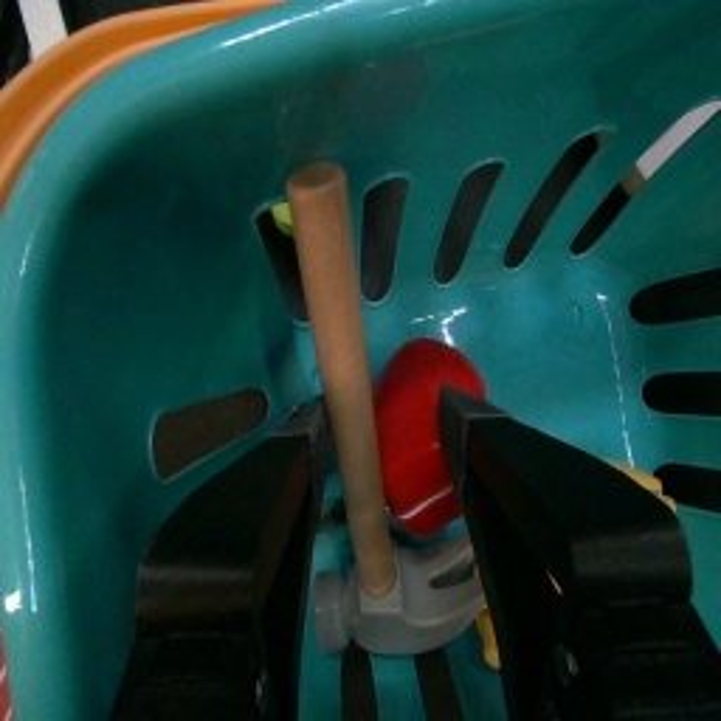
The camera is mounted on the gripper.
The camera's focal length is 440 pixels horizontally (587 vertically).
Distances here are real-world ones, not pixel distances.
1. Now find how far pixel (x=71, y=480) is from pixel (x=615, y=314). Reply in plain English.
The distance separating pixel (x=615, y=314) and pixel (x=71, y=480) is roughly 8.3 inches.
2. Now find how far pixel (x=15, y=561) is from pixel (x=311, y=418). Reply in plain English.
The distance separating pixel (x=311, y=418) and pixel (x=15, y=561) is roughly 2.7 inches.
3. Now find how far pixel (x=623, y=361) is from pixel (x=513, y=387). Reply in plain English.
The distance separating pixel (x=513, y=387) and pixel (x=623, y=361) is roughly 2.1 inches.
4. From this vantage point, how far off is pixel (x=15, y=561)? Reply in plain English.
In camera coordinates, pixel (x=15, y=561) has a depth of 2.8 inches.
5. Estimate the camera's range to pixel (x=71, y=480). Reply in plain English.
The estimated depth of pixel (x=71, y=480) from the camera is 3.2 inches.
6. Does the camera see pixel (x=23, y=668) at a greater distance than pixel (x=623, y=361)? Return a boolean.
False
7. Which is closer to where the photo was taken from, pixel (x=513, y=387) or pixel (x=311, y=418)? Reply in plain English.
Between pixel (x=513, y=387) and pixel (x=311, y=418), the one more in the foreground is pixel (x=311, y=418).
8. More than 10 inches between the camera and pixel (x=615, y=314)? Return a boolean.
False
